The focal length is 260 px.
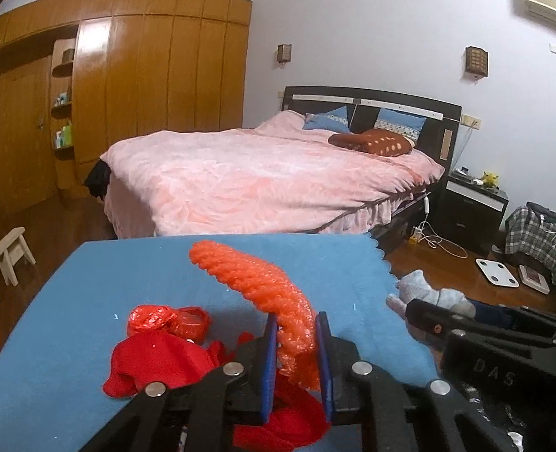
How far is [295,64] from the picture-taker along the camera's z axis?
260.3cm

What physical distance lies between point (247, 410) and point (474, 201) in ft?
6.228

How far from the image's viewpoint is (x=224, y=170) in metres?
0.709

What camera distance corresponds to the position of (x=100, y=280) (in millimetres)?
328

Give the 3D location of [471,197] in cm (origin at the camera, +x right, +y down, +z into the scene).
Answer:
(131.2, -23.4, 138.9)

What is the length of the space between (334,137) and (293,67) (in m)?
1.593

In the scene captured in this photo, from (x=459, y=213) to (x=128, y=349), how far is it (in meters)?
1.933

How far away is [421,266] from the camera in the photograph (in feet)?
4.217

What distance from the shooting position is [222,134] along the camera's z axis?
1.862 m

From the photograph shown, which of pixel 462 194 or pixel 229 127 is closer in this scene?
pixel 462 194

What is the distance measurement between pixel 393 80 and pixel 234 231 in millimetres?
2195

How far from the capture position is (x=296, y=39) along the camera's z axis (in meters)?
2.473

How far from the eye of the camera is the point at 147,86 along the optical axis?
2.372 m

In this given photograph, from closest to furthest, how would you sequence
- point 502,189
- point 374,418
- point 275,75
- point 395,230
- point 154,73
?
point 374,418 → point 395,230 → point 502,189 → point 154,73 → point 275,75

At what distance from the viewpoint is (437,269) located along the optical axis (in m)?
1.264

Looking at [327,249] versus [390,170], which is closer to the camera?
[327,249]

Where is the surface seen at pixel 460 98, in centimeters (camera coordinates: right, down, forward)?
(144.6, -109.7, 151.0)

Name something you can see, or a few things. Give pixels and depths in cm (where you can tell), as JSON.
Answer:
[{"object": "red cloth", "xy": [157, 359], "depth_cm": 15.3}, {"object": "crumpled red plastic bag", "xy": [162, 317], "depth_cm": 22.9}, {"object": "orange foam net", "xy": [263, 286]}]
